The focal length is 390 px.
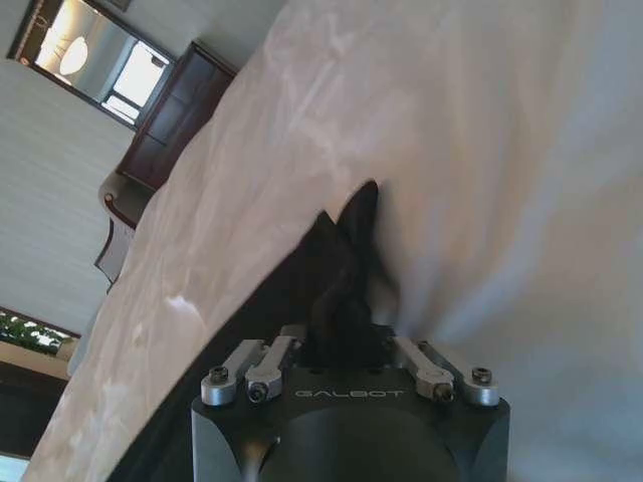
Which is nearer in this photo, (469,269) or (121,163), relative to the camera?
(469,269)

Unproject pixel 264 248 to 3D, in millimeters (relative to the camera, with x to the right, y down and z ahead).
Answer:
(-52, 4, 391)

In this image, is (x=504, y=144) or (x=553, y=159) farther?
(x=504, y=144)

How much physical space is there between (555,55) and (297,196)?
0.806 ft

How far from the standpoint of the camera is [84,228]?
11.924 feet

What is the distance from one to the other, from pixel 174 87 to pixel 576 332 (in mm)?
3116

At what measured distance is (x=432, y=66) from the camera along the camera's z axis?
0.967 ft

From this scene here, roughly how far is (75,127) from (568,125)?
3.81 metres

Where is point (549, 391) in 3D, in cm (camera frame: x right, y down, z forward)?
(8.8, 5.6, 14.9)

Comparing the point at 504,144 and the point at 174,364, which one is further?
the point at 174,364

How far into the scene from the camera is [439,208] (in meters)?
0.23

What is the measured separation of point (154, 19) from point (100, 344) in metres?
2.95

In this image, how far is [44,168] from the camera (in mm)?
3319

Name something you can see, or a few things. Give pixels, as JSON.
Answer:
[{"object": "dark fabric", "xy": [337, 291]}]

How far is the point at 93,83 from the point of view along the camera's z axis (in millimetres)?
3083

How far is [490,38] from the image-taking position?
25.4cm

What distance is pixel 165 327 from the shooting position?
52.2 cm

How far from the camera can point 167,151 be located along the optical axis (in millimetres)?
3021
